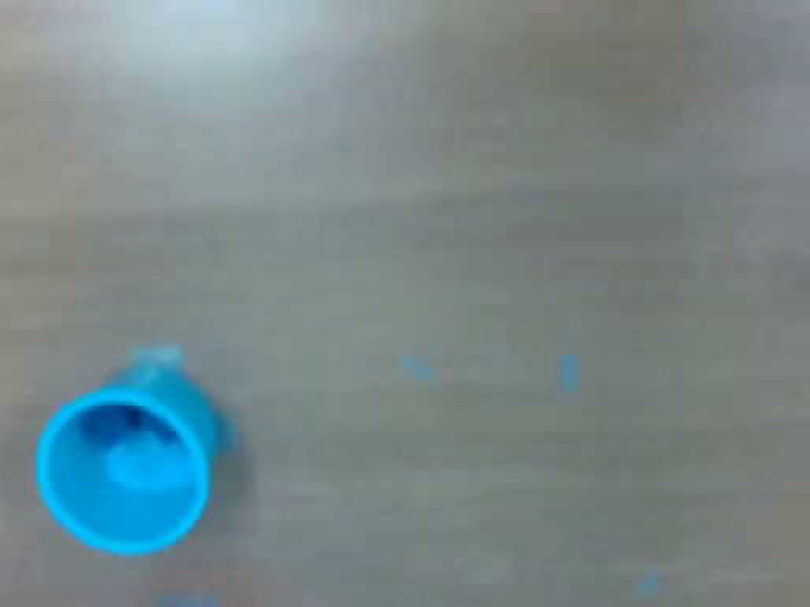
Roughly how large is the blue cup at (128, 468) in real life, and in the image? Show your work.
Actual span: about 11.2 cm
Opposite edges: (53, 512), (217, 417)
Span in pixels = sqrt((217 - 53)^2 + (512 - 417)^2) = 190 px
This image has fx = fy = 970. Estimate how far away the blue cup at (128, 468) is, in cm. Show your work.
Depth = focal length * actual span / span in pixels = 970 * 11.2 / 190 = 57.2 cm
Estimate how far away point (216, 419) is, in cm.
61.4
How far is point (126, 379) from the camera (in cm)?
57.4
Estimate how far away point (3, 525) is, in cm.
65.3
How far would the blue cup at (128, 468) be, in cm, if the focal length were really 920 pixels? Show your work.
Depth = focal length * actual span / span in pixels = 920 * 11.2 / 190 = 54.2 cm
